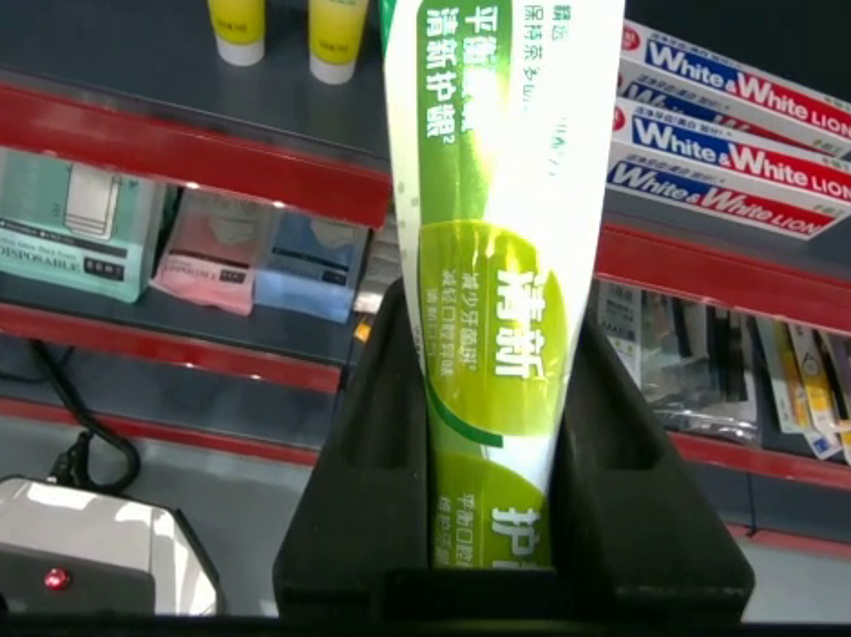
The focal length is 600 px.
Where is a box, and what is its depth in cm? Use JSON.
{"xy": [687, 163], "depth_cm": 35.4}
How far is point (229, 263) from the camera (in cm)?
72.7
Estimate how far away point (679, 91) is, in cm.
38.2
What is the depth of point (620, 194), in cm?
38.1
